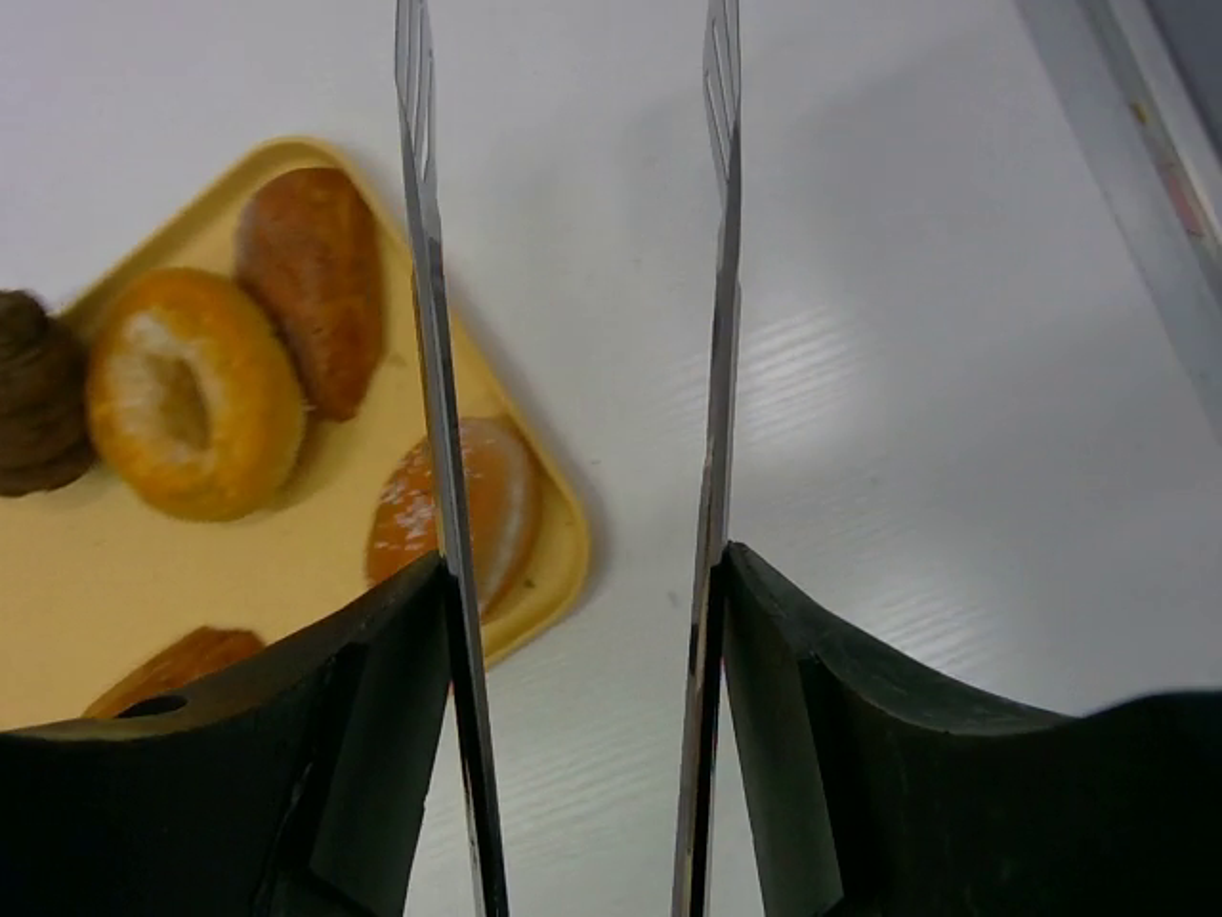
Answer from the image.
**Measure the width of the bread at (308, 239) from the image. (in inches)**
1.8 inches.

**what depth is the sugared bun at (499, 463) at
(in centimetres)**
26.3 centimetres.

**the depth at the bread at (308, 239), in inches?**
11.2 inches.

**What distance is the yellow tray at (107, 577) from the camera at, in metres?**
0.320 metres.

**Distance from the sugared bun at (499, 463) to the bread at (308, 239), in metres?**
0.115 metres.

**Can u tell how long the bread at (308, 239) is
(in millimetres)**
93 millimetres.

